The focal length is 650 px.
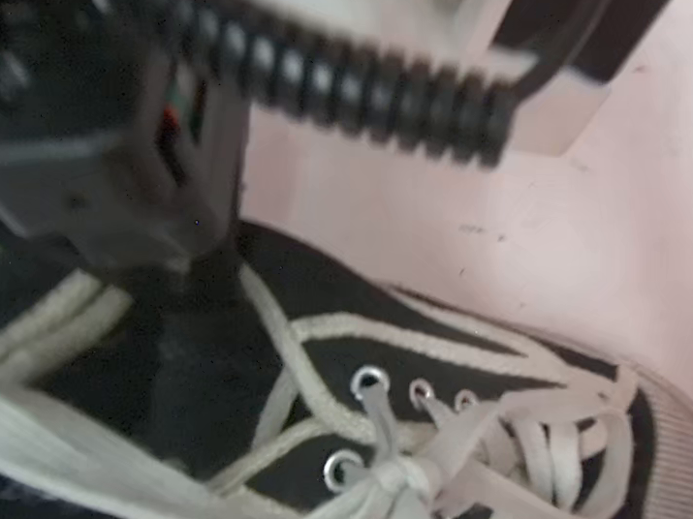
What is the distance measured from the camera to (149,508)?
14.5 centimetres

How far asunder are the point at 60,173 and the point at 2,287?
9.2 centimetres

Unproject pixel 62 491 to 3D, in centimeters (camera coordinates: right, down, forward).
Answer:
(-5.1, 4.2, 14.7)

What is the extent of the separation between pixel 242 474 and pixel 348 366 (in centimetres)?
3.2

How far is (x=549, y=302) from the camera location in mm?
230

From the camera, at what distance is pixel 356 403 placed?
0.17 m

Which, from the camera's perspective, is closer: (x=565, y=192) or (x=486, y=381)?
(x=486, y=381)

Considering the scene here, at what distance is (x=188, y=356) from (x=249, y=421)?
21 mm

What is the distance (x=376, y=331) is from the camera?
17.5 centimetres

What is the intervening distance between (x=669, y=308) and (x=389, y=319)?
0.400ft

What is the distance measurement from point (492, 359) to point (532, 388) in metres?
0.01

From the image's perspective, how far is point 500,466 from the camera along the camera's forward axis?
0.18 meters

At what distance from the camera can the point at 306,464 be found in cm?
16.2

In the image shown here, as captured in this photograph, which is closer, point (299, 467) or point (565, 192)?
point (299, 467)

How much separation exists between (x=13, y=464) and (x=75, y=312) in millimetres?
34

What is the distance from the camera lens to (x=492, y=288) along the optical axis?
232mm

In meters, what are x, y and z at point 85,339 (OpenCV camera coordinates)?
(-0.055, 0.017, 0.170)

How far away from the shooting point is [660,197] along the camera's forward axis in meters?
0.24

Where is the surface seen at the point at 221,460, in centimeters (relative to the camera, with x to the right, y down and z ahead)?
(-2.6, 4.4, 16.5)

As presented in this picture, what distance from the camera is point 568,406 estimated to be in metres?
0.18
